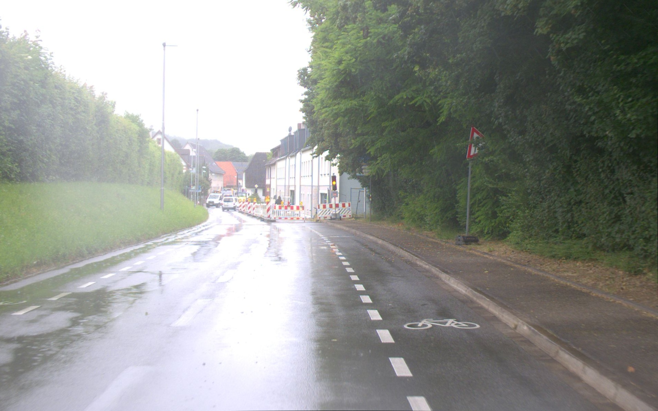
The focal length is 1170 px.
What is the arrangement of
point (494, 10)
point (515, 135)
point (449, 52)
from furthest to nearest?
point (515, 135) → point (449, 52) → point (494, 10)

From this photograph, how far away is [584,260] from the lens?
20.2 m

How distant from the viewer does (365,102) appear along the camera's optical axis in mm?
33067

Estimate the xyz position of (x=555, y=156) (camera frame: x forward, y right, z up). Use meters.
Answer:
(21.35, 4.16, 0.80)

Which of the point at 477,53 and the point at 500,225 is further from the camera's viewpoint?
the point at 500,225

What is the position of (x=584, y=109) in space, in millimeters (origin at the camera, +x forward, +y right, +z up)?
(17492, 3833, 1358)

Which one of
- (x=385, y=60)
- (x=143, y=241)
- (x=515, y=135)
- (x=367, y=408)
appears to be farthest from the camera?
(x=143, y=241)

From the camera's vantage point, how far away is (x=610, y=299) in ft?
48.2

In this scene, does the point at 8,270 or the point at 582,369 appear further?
the point at 8,270

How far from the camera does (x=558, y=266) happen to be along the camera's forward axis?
65.1 ft

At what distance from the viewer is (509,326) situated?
12.8m

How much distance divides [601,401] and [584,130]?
10.3 meters

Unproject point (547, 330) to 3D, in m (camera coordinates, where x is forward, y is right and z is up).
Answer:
(11.45, 2.15, -1.25)

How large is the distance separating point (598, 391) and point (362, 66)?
20.3 metres

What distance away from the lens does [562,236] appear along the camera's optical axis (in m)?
22.2

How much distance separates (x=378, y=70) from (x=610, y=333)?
18.1 m

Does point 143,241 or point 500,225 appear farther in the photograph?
point 143,241

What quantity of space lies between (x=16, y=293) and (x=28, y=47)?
16394 mm

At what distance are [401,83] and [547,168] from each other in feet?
34.2

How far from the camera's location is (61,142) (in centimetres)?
3853

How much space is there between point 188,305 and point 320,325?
8.20 feet

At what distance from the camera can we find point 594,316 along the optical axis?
12.7m

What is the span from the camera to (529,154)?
24.3m
